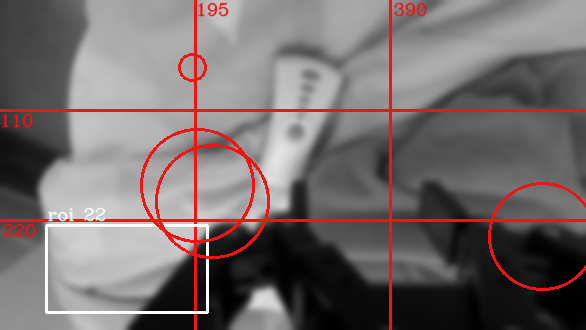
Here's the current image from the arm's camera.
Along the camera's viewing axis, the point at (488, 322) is 0.072 metres out.
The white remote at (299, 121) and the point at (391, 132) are 0.084 metres apart.
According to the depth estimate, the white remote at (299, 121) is 0.325 metres from the camera.
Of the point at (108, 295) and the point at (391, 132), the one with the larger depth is the point at (108, 295).
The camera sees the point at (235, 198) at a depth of 0.374 metres.
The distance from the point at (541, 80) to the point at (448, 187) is 0.125 metres.
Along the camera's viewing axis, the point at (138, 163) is 0.373 metres out.
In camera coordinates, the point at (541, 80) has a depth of 0.289 metres.
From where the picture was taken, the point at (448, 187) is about 0.265 metres away.
